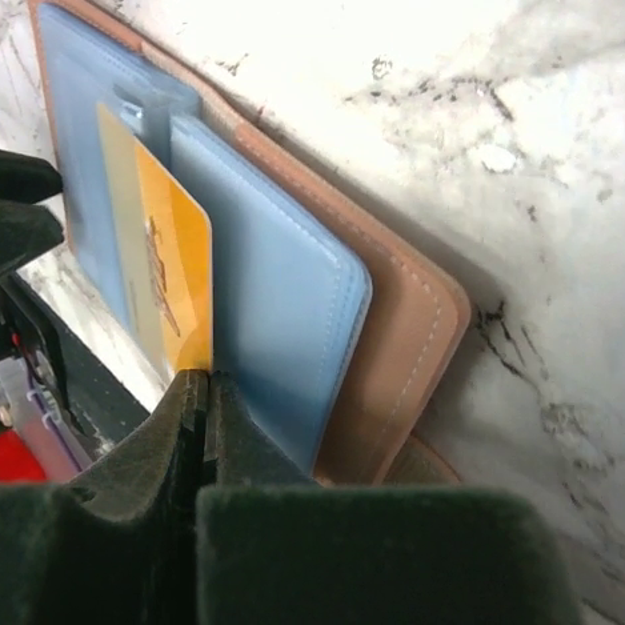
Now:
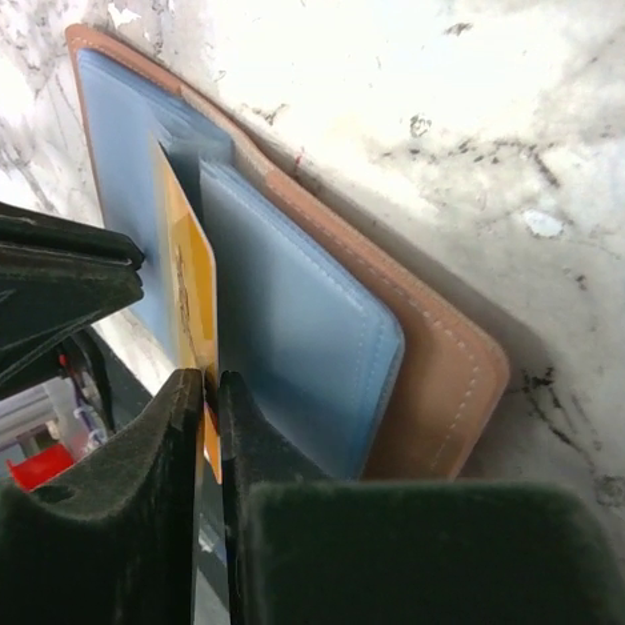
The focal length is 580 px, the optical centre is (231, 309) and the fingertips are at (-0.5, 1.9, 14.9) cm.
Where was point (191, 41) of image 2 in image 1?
out of view
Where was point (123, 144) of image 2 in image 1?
[84, 104]
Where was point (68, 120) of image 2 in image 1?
[23, 85]
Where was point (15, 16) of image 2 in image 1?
out of view
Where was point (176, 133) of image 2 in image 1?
[141, 90]
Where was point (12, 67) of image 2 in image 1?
out of view
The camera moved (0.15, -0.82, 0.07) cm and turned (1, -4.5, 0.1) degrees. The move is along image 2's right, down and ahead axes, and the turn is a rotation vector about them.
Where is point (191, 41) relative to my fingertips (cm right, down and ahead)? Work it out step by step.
Same point in image 1: out of view, so can't triangulate
Estimated depth: about 13.3 cm
Right of the camera = (x - centre x) * depth / focal length = (191 - 231) * 13.3 / 580 = -0.9 cm
Down from the camera = (y - centre y) * depth / focal length = (41 - 309) * 13.3 / 580 = -6.1 cm
From the fingertips = (right, down, depth) - fingertips = (-0.9, -6.1, 13.3) - (-0.5, 1.9, 14.9) = (-0.4, -8.0, -1.6) cm
Would the fingertips close on that exact spot? no
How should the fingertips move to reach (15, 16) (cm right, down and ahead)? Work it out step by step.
Same point in image 1: out of view, so can't triangulate
Estimated depth: about 24.9 cm
Right of the camera: about -9.4 cm
Down from the camera: about -12.7 cm
From the fingertips = (right, down, depth) - fingertips = (-9.4, -12.7, 24.9) - (-0.5, 1.9, 14.9) = (-8.9, -14.6, 10.0) cm
Would the fingertips close on that exact spot? no
